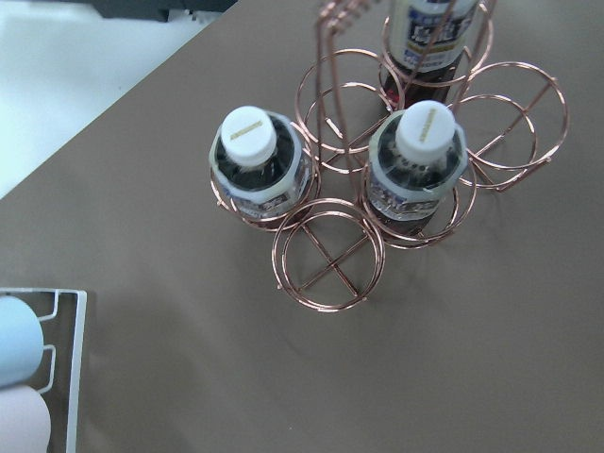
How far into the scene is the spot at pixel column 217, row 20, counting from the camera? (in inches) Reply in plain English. Relative to the camera, the spot at pixel column 217, row 20 sits at a depth of 20.0 inches.
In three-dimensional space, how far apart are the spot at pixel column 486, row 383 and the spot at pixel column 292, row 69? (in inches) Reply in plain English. The real-world distance between the spot at pixel column 486, row 383 and the spot at pixel column 292, row 69 is approximately 15.1 inches.
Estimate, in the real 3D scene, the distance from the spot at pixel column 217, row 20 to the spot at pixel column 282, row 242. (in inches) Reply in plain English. From the spot at pixel column 217, row 20 to the spot at pixel column 282, row 242 it is 10.7 inches.
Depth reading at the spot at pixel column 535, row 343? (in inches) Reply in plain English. The distance from the camera to the spot at pixel column 535, row 343 is 16.6 inches.
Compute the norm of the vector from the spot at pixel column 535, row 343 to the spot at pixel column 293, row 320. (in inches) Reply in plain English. In the real scene, the spot at pixel column 535, row 343 and the spot at pixel column 293, row 320 are separated by 9.3 inches, point to point.
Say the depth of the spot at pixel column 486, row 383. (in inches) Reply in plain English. The spot at pixel column 486, row 383 has a depth from the camera of 16.6 inches.
